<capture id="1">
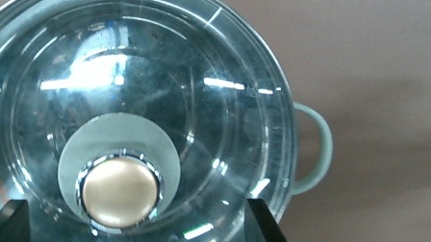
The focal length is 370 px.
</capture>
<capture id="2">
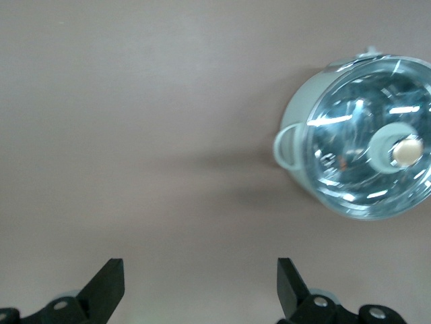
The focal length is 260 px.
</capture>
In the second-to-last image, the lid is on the left.
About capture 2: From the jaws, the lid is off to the right as seen in the photo.
